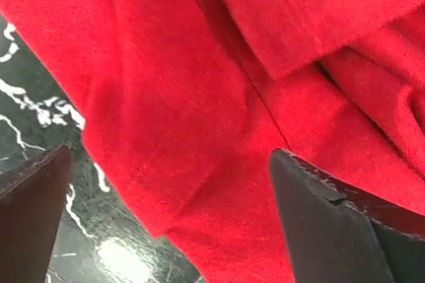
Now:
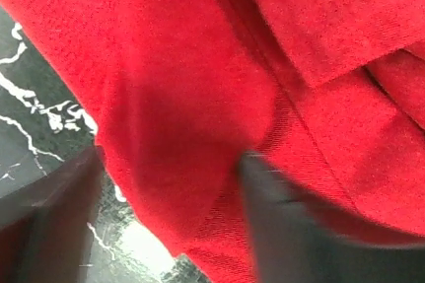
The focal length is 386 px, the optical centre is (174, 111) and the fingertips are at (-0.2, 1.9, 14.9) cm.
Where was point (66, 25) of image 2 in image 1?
[58, 25]
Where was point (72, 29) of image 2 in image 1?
[63, 29]
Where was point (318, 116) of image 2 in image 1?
[281, 106]
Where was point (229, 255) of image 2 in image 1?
[204, 233]
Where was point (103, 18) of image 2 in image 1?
[94, 19]
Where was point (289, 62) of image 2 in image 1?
[255, 58]
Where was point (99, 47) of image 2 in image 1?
[90, 46]
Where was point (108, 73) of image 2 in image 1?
[98, 69]
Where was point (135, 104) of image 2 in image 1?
[125, 96]
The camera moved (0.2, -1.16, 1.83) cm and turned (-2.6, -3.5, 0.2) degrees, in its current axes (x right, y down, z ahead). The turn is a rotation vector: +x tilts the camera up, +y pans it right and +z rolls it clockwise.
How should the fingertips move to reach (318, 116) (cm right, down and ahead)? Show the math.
In image 1: (281, 106)
Lens distortion: small
With the camera's turn undone = (281, 106) rotated by (2.6, 3.5, -0.2) degrees = (307, 88)
Parallax in y = 88 - 116 = -28 px
Pixels from centre = 88 - 111 = -23 px
Depth = (focal length · move down - pixels from centre · move ahead) / parallax = (386 · (-1.16) - (-23) · 1.83) / (-28) = (-447.76 - (-42.09)) / (-28) = -405.67 / (-28) = 14.5 cm
Right of the camera = (x - centre x) · depth / focal length = (318 - 174) · 14.5 / 386 = 5.4 cm
Down from the camera = (y - centre y) · depth / focal length = (116 - 111) · 14.5 / 386 = 0.2 cm
Offset = (right, down, depth) - fingertips = (5.4, 0.2, 14.5) - (-0.2, 1.9, 14.9) = (5.6, -1.7, -0.4) cm
Between the fingers? no
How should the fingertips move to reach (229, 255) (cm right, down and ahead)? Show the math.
In image 1: (204, 233)
Lens distortion: small
With the camera's turn undone = (204, 233) rotated by (2.6, 3.5, -0.2) degrees = (228, 215)
Parallax in y = 215 - 255 = -40 px
Pixels from centre = 215 - 111 = 104 px
Depth = (focal length · move down - pixels from centre · move ahead) / parallax = (386 · (-1.16) - 104 · 1.83) / (-40) = (-447.76 - 190.32) / (-40) = -638.08 / (-40) = 16.0 cm
Right of the camera = (x - centre x) · depth / focal length = (229 - 174) · 16.0 / 386 = 2.3 cm
Down from the camera = (y - centre y) · depth / focal length = (255 - 111) · 16.0 / 386 = 6.0 cm
Offset = (right, down, depth) - fingertips = (2.3, 6.0, 16.0) - (-0.2, 1.9, 14.9) = (2.5, 4.1, 1.1) cm
Between the fingers? no
